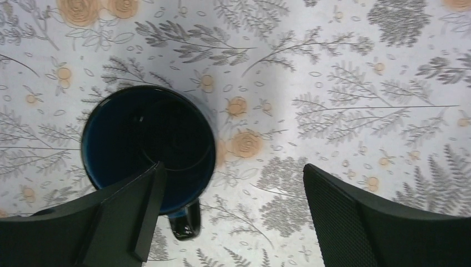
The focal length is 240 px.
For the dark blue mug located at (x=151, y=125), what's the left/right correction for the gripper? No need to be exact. Looks like 8 cm left.
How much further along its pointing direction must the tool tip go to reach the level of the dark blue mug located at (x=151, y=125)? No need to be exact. The dark blue mug located at (x=151, y=125) is 8 cm ahead.
